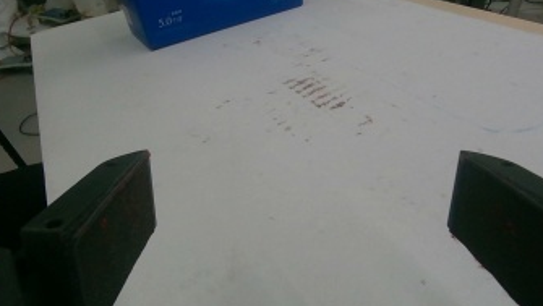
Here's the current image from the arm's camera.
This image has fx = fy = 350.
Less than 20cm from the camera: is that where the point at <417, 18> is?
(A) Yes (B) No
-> B
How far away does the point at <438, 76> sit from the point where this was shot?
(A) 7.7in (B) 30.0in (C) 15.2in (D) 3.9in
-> C
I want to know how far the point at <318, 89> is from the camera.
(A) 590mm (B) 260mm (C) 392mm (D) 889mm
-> C
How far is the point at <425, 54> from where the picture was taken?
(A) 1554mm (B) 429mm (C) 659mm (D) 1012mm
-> B
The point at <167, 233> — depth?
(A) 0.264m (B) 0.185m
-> A
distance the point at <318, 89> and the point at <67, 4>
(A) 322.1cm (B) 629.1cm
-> A
